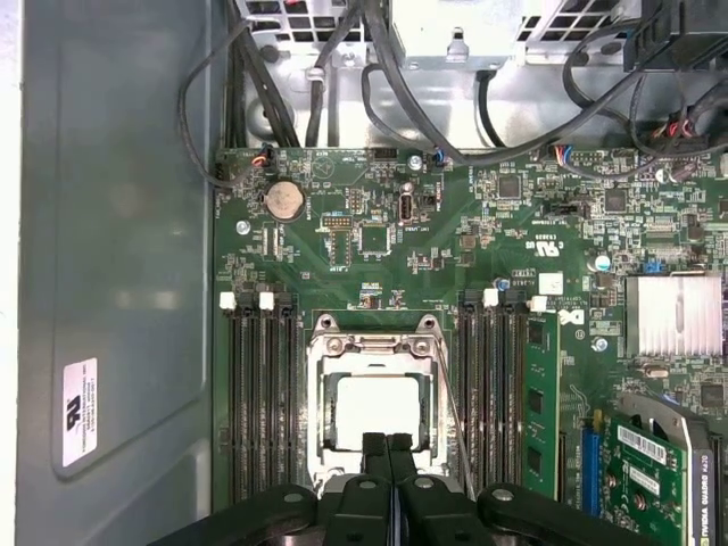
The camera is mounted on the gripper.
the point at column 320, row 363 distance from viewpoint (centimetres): 24.3
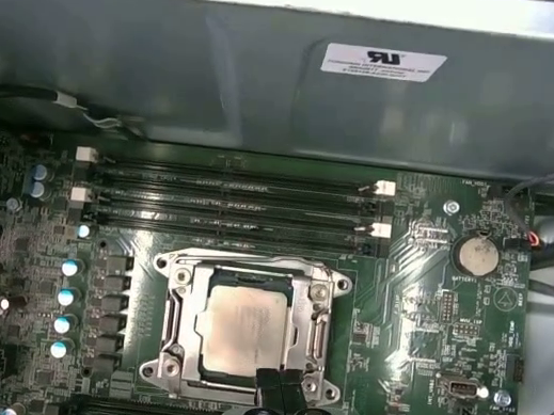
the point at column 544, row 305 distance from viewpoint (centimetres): 23.8
